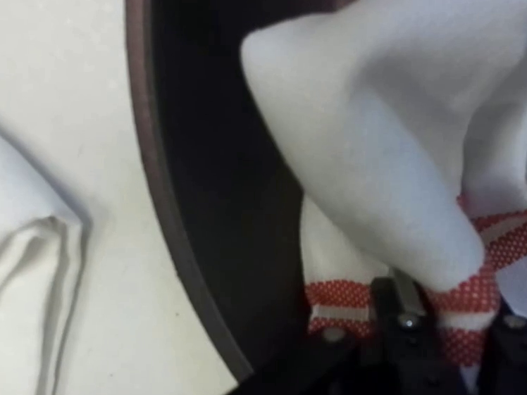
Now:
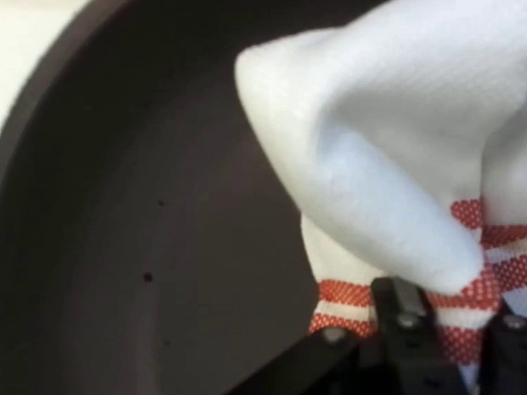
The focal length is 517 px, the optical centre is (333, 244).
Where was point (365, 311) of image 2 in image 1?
moved
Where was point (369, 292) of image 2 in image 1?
moved
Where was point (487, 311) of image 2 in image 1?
moved
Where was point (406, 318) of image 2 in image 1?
on the gripper
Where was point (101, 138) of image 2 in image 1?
out of view
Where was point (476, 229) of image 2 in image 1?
moved
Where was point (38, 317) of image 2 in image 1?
[225, 143]
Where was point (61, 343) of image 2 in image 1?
[259, 178]
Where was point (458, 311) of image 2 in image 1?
moved
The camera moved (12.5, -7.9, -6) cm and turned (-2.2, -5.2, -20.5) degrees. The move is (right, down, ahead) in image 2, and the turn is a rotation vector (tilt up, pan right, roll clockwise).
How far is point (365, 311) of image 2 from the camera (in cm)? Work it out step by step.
In image 1: it moved, so can't triangulate
Depth by eye ~ 15.1 cm
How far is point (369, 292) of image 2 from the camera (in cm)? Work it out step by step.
In image 1: it moved, so can't triangulate
Depth by eye ~ 15.0 cm
